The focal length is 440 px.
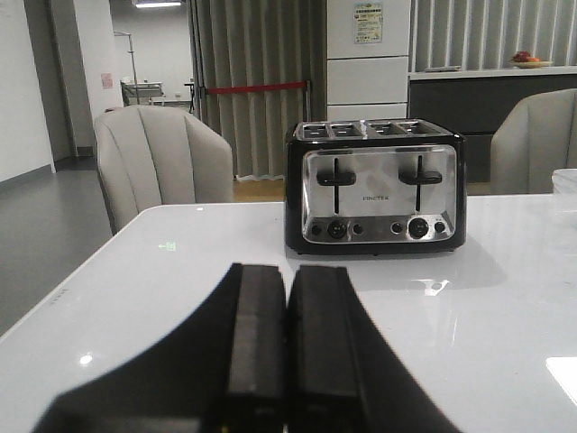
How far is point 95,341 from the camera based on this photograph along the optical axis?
0.47 metres

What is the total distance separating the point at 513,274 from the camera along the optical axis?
582 mm

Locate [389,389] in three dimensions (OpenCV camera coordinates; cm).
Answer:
(1.6, 3.1, 7.2)

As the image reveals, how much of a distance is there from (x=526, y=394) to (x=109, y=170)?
1269 millimetres

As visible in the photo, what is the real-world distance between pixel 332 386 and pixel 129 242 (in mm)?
733

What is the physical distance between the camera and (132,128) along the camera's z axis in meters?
1.48

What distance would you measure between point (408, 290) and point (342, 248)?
11.9 cm

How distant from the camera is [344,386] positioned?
0.07 metres

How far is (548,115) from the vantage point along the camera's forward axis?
5.225 feet

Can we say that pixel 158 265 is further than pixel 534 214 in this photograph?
No

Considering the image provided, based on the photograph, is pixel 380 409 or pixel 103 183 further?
pixel 103 183

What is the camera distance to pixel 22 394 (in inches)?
15.64

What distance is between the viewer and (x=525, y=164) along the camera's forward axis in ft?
5.28

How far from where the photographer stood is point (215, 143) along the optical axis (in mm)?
1574

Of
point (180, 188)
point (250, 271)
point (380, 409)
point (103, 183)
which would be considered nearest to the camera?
point (380, 409)

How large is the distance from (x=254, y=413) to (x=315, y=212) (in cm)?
56.8

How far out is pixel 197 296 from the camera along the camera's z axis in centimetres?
55.9

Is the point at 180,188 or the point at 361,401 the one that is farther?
the point at 180,188

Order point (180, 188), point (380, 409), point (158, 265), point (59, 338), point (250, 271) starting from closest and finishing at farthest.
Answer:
point (380, 409)
point (250, 271)
point (59, 338)
point (158, 265)
point (180, 188)

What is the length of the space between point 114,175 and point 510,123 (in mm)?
1373

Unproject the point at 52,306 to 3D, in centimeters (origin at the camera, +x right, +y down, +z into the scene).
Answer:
(-29.2, 13.6, 55.0)

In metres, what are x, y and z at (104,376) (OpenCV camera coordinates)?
(-0.029, 0.028, 0.069)
